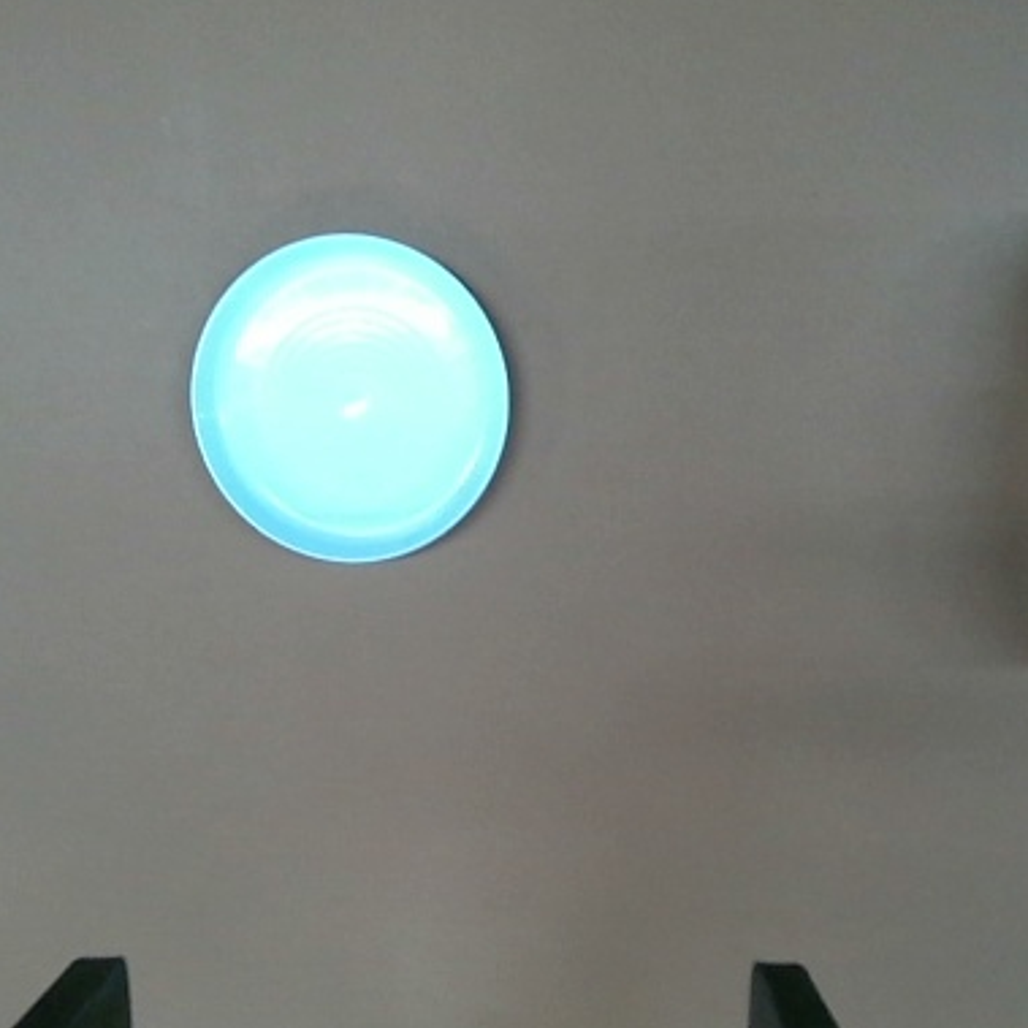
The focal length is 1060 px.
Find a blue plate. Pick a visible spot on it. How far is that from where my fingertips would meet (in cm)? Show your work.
Where the fingertips would meet: pixel (439, 1022), depth ≈ 16.4 cm
Blue plate: pixel (348, 389), depth ≈ 61.6 cm
Ahead = object depth - fingertip depth = 61.6 - 16.4 = 45.2 cm
Right of the fingertips ≈ -8.1 cm
Down from the fingertips ≈ -20.0 cm
Straight-line distance = √(ahead² + right² + down²) = √(45.2² + (-8.1)² + (-20.0)²) = 50.1 cm
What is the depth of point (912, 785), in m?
0.65
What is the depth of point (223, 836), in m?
0.69
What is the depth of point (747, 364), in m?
0.60
